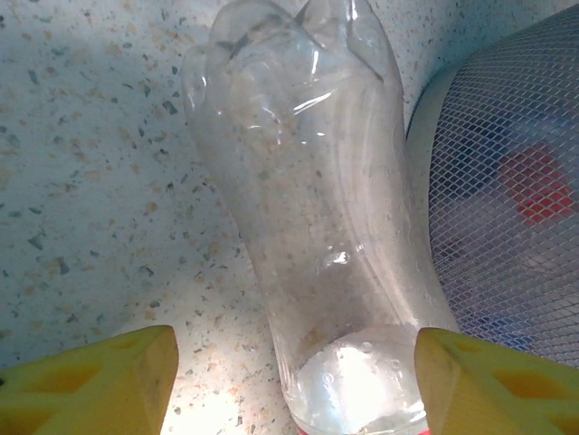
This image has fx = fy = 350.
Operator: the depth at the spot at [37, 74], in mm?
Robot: Looks like 91 millimetres.
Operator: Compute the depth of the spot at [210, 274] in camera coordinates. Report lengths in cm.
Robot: Maybe 11.8 centimetres.
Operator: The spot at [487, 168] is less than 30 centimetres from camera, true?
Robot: yes
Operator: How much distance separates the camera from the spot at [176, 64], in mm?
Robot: I'd estimate 113 millimetres.
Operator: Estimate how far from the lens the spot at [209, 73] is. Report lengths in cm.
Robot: I'd say 11.9 centimetres.
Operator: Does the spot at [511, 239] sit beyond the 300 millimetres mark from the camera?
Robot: no
